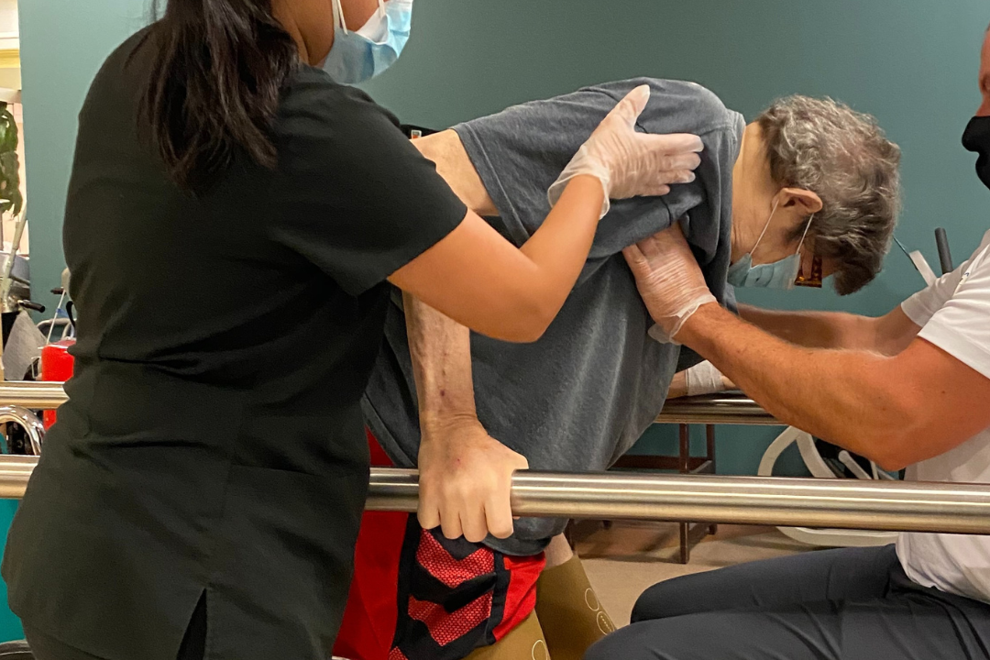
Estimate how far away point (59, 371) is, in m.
2.484
